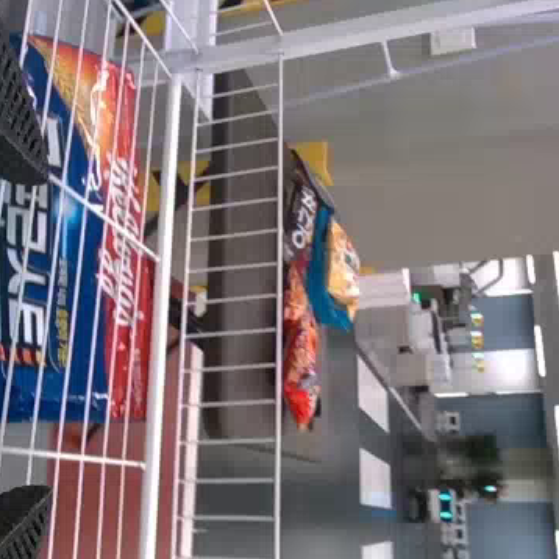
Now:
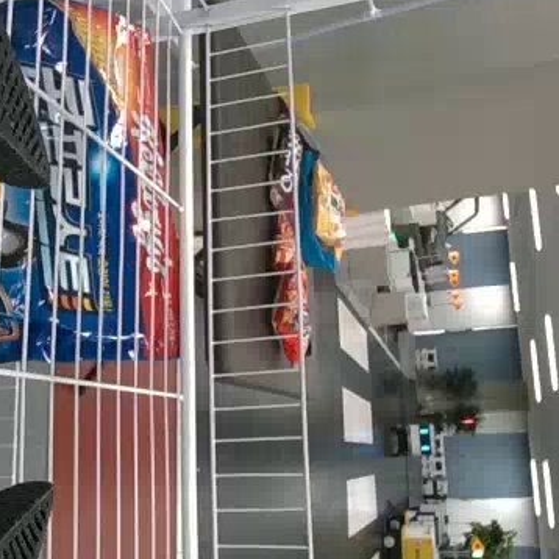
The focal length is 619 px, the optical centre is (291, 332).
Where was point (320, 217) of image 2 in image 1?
[333, 274]
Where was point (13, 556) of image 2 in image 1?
on the gripper
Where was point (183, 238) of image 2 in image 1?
[157, 289]
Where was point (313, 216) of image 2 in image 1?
[325, 272]
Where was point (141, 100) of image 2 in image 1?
[117, 143]
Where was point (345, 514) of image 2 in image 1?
out of view
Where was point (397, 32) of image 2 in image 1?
[415, 93]
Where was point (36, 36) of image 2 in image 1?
hidden
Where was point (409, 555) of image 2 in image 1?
out of view
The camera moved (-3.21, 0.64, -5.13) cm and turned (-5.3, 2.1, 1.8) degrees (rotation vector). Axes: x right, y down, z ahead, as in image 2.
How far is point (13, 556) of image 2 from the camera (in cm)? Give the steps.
Same point in image 1: it moves with the camera, so can't triangulate
Depth ≈ 13.6 cm
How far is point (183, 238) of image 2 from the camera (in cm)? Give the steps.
Same point in image 1: (157, 289)
Lens distortion: small
Corrected for the turn = (157, 289) rotated by (5.3, -2.1, -1.8) degrees = (129, 235)
Parallax in x = 129 − 183 = -54 px
Pixels from centre = 129 − 291 = -162 px
Depth = (focal length × move right − pixels from centre × move ahead) ÷ parallax = (619 × (-3.21) − (-162) × (-5.13)) ÷ (-54) = (-1986.99 − 831.06) ÷ (-54) = -2818.05 ÷ (-54) = 52.2 cm
